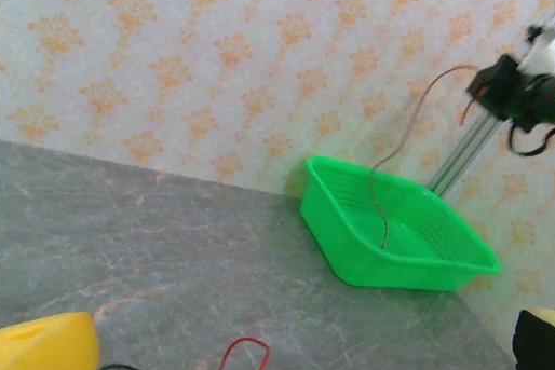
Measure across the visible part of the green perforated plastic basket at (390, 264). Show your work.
Real span ≈ 38.5 cm
Edges: (299, 209), (500, 265)
Span in pixels = √((500 - 299)² + (265 - 209)²) = 209 px
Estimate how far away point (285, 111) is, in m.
0.70
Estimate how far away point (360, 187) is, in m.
0.83
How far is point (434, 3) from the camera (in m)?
0.69
